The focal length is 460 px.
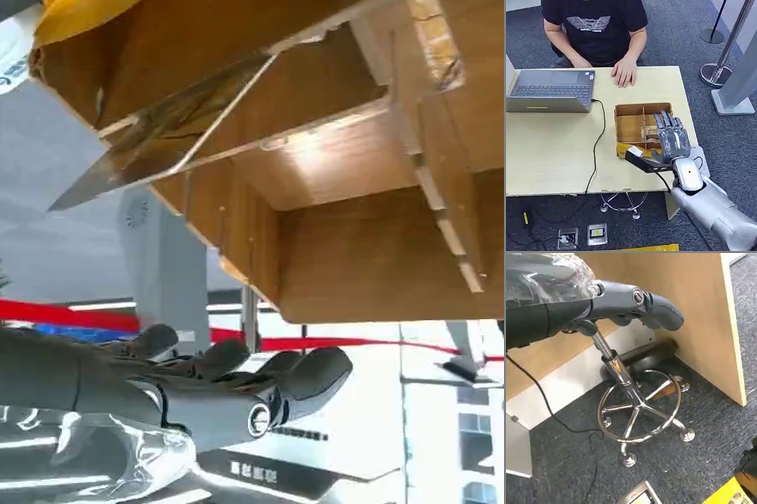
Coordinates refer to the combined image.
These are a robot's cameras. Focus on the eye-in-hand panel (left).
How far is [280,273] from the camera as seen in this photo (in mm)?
250

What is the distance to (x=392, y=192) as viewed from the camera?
8.87 inches

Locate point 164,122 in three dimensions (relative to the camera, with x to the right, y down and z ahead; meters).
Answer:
(-0.025, -0.037, 0.129)

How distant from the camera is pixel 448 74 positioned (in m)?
0.168

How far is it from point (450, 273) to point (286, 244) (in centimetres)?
8.4

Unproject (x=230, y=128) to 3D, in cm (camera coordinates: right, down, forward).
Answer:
(-0.8, -4.2, 15.5)

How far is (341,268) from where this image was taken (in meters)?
0.229

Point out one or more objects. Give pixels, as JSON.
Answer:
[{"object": "tilted transparent sheet", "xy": [163, 132]}]

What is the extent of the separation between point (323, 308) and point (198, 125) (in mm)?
144

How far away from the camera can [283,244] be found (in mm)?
254

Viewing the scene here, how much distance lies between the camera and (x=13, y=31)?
0.188 metres

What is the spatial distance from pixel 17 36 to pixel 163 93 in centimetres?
9.9

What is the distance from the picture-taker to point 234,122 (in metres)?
0.155

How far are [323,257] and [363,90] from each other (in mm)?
119

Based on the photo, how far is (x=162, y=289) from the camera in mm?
1215
